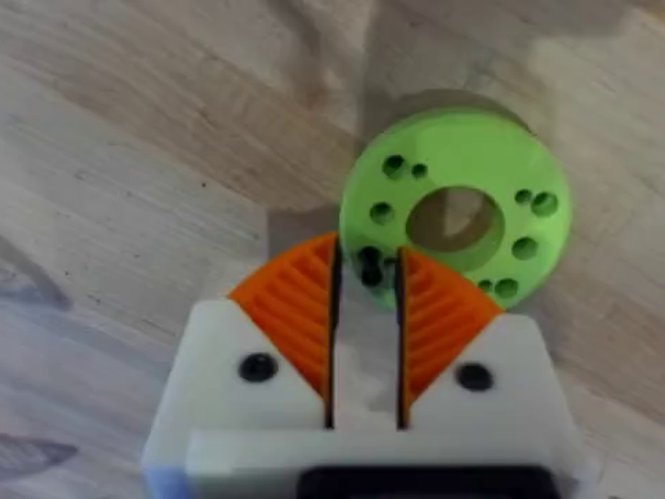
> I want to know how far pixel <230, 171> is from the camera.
Roughly 0.210 metres from the viewpoint.
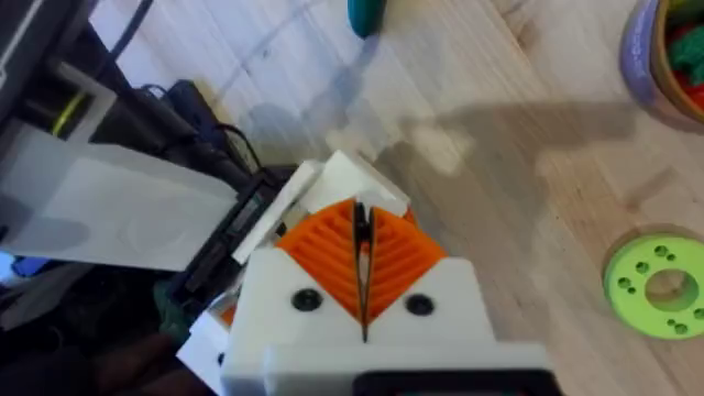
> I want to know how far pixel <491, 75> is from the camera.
Roughly 0.359 metres from the viewpoint.
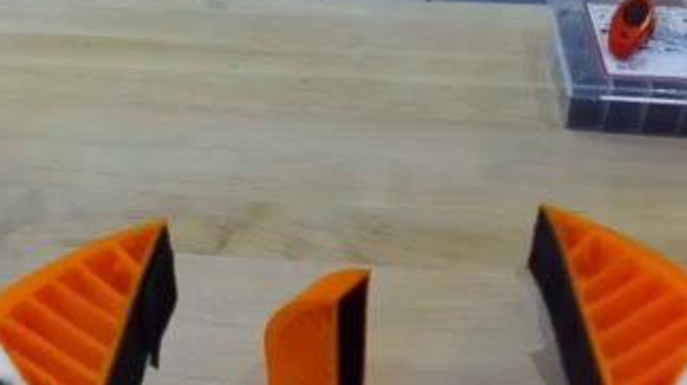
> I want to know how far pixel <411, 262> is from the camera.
Roughly 0.407 metres from the viewpoint.
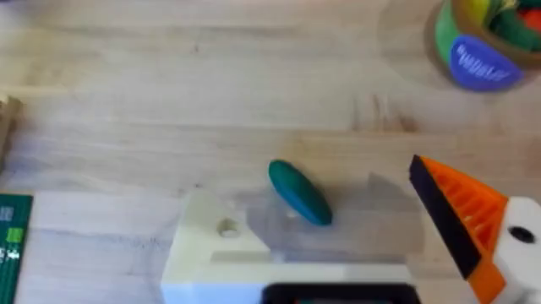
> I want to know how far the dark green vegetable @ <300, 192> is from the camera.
Roughly 0.320 metres from the viewpoint.
